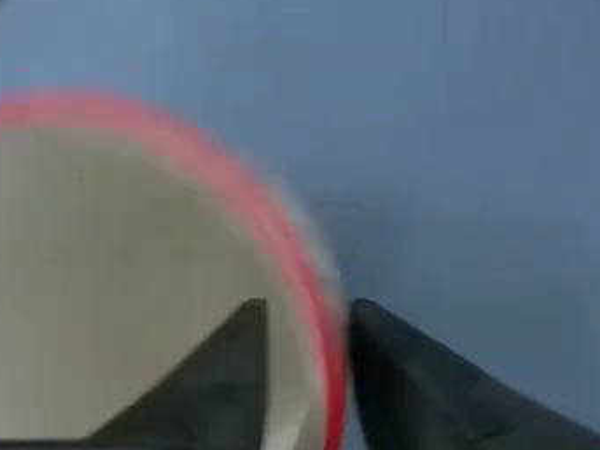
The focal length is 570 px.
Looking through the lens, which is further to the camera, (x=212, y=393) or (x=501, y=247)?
(x=501, y=247)

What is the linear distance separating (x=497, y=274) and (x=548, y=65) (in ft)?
0.201

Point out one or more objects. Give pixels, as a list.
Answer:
- red-rimmed mug [27, 289]

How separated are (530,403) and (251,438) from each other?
1.41 inches

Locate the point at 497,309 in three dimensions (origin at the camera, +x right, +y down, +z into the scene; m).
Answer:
(0.058, 0.025, 0.172)

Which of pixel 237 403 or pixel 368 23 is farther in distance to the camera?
pixel 368 23

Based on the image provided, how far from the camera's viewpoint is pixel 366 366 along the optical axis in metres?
0.094

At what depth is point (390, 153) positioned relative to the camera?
0.572 ft

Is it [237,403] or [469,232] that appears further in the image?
[469,232]

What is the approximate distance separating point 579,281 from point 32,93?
0.617 ft

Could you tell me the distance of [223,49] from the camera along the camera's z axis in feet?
0.596

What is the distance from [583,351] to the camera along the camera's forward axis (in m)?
0.169

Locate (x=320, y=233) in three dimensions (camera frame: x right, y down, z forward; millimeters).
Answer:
(6, 3, 180)

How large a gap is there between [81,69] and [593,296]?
178 mm

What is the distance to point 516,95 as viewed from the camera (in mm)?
167

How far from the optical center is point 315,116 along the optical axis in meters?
0.178

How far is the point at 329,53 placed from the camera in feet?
0.577

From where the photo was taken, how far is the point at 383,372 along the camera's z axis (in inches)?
3.39
